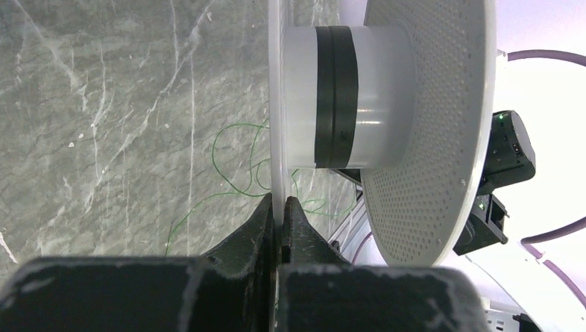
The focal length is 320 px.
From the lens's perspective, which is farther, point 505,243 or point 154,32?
point 505,243

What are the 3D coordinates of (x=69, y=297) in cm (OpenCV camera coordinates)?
(-2.2, 1.3, 3.2)

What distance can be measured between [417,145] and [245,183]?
1.088 feet

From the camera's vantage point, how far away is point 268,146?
49.2 cm

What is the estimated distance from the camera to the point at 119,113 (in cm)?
30.4

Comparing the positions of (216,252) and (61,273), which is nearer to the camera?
(61,273)

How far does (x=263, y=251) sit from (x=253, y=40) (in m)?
0.410

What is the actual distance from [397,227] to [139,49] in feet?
0.953

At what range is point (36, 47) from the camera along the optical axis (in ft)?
0.811

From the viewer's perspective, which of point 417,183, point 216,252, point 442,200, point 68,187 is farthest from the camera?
point 68,187

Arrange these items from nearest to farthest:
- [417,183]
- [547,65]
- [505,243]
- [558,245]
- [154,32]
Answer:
[417,183]
[154,32]
[505,243]
[547,65]
[558,245]

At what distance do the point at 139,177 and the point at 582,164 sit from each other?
720 mm

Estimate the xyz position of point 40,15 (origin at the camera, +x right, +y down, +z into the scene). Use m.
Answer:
(-0.194, -0.116, 0.247)

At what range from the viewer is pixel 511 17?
1.757ft

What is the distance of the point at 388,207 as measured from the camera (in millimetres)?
177

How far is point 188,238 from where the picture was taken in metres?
0.385

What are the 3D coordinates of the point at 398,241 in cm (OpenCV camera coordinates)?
(5.3, 3.8, 16.2)

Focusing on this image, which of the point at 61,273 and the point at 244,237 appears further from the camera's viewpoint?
the point at 244,237

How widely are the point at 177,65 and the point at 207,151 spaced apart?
105 mm

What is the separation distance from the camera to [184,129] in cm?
36.6

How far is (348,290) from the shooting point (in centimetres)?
3.3

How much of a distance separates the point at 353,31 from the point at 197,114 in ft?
0.832

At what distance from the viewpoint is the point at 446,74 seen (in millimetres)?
130
